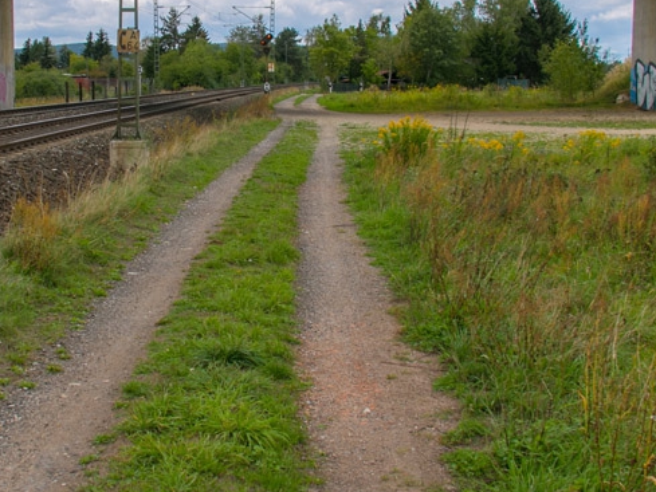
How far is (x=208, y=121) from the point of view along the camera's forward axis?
29501mm

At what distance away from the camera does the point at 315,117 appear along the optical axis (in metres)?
41.1

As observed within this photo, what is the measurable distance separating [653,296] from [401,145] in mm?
9442

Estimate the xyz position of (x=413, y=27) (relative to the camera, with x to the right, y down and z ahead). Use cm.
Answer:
(778, -2012, 7614)

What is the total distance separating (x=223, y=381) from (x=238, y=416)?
0.66m

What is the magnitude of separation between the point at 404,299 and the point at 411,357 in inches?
63.1

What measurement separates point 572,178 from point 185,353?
803 cm

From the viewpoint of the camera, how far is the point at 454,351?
6381mm

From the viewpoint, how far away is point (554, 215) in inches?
392

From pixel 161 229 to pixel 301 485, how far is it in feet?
24.7

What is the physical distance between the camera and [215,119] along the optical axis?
3025cm

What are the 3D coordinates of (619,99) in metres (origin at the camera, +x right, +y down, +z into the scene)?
(15.36, -7.95, 46.45)

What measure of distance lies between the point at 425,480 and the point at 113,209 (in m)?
7.89

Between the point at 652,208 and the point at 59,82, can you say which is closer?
the point at 652,208

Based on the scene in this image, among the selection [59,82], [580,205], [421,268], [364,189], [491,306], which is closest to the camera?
[491,306]

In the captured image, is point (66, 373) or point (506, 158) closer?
point (66, 373)

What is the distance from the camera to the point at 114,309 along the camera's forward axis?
303 inches

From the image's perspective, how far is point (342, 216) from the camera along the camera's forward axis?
12.6m

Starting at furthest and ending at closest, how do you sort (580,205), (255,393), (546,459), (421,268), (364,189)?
(364,189)
(580,205)
(421,268)
(255,393)
(546,459)

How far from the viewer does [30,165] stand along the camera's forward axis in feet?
48.3

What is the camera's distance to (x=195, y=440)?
15.3 ft

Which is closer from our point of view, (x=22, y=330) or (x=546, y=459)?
(x=546, y=459)

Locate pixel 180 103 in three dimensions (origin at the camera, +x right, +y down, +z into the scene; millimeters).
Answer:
(-7409, -7146, 40447)
